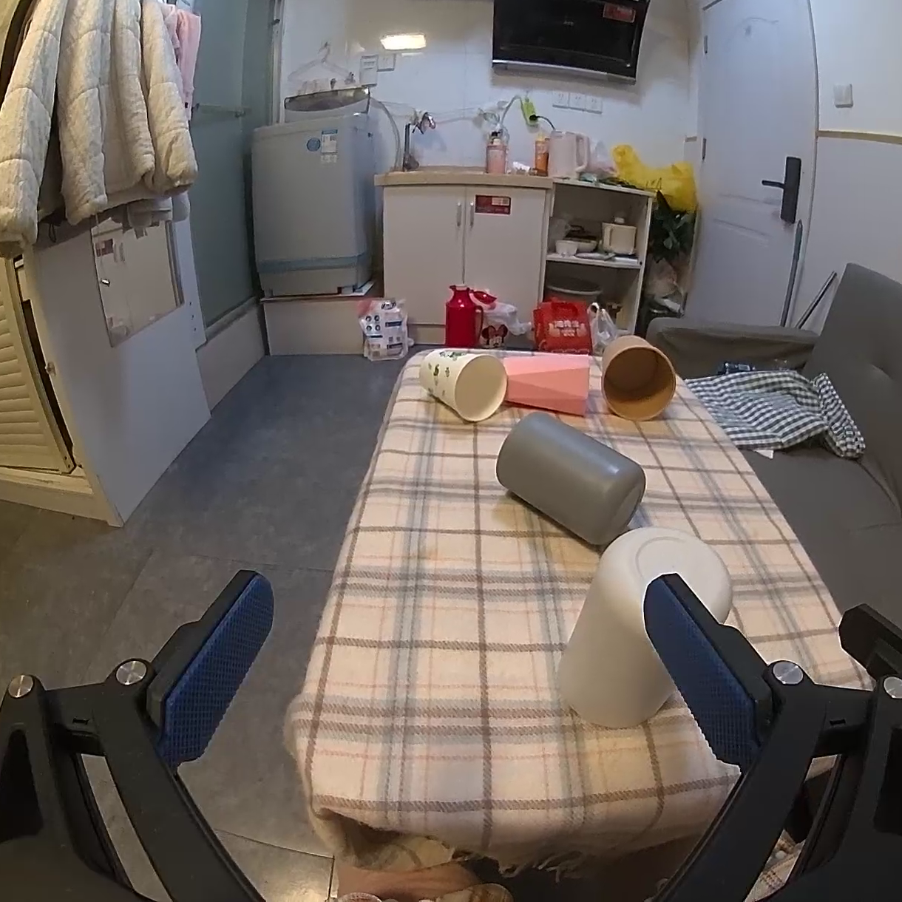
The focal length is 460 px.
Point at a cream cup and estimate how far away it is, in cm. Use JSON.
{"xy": [463, 383], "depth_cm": 45.8}
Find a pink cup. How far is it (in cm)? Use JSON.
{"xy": [548, 383], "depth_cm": 48.1}
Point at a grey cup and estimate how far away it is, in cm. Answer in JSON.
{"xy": [571, 477], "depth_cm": 31.7}
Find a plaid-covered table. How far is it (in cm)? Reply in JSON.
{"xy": [460, 607], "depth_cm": 28.5}
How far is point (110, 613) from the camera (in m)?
0.765
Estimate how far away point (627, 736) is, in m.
0.204
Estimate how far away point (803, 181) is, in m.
1.020
